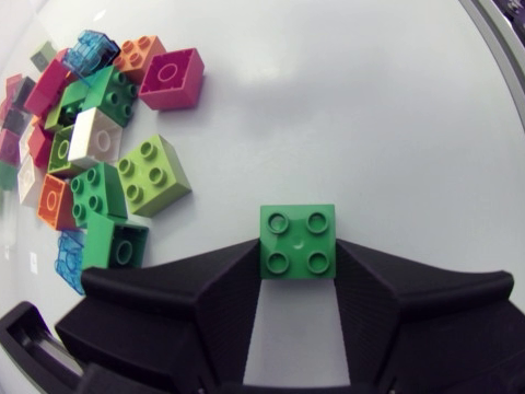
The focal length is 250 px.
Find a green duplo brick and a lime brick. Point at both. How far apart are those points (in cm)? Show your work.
Green duplo brick: pixel (298, 241), depth: about 10.1 cm
Lime brick: pixel (153, 174), depth: about 10.8 cm
Difference across the image: about 7.7 cm
Depth difference = 10.8 - 10.1 = 0.7 cm
Total distance = sqrt(difference across the image^2 + depth difference^2) = sqrt(7.7^2 + 0.7^2) = 7.7 cm
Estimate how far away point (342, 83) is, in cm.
14.1
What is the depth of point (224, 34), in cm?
15.4
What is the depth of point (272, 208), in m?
0.105
